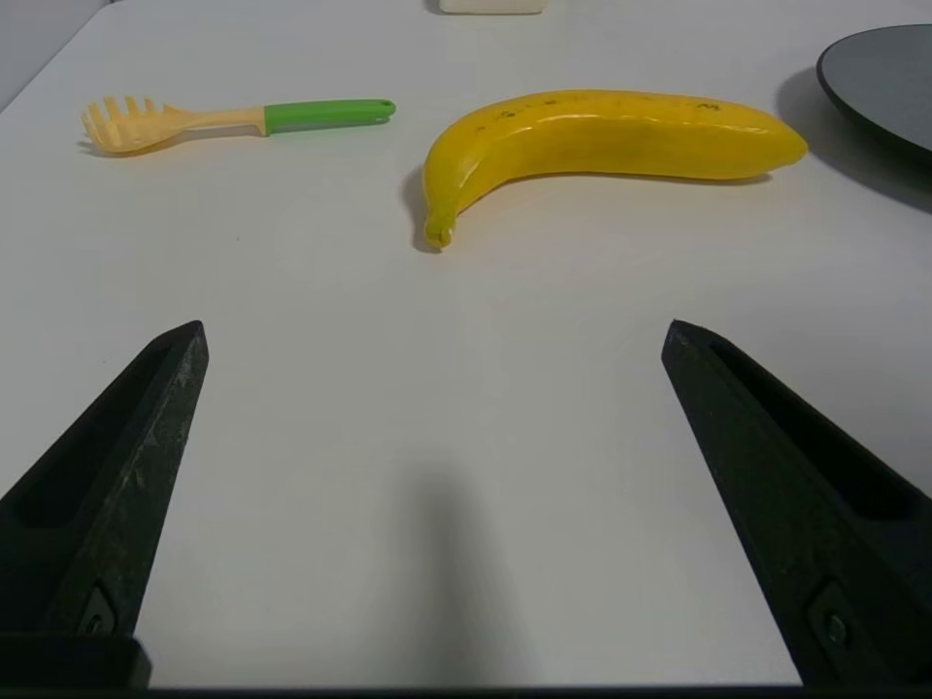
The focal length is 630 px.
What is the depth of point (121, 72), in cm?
51.3
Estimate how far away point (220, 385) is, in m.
0.276
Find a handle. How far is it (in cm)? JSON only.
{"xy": [334, 113], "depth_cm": 41.9}
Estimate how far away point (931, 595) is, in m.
0.075
